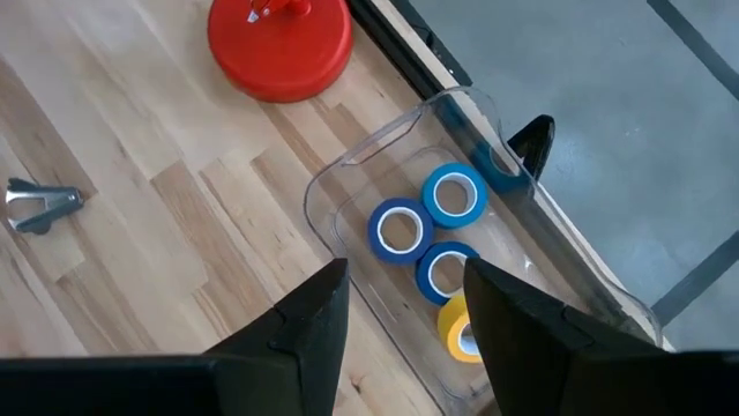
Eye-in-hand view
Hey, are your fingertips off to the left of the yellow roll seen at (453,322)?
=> yes
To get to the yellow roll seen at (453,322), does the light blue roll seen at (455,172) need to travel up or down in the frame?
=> down
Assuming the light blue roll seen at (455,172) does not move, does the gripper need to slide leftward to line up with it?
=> no
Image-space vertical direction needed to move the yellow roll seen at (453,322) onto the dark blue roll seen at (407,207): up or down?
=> up
